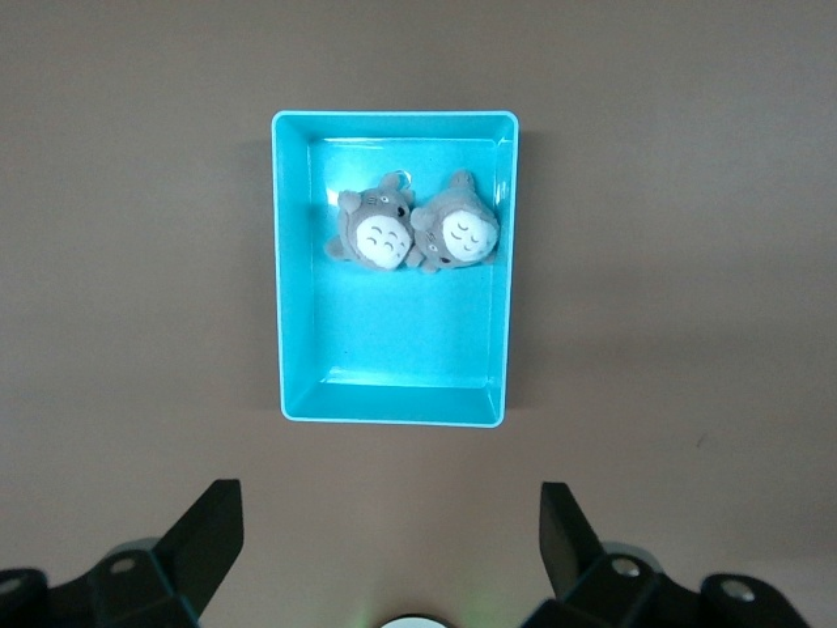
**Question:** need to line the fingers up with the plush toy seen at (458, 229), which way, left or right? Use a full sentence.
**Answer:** The lateral correction needed for the plush toy seen at (458, 229) is to the right.

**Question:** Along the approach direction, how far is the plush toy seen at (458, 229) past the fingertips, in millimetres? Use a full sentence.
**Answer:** Looking down the gripper's axis, the fingertips are behind the plush toy seen at (458, 229) by 379 mm.

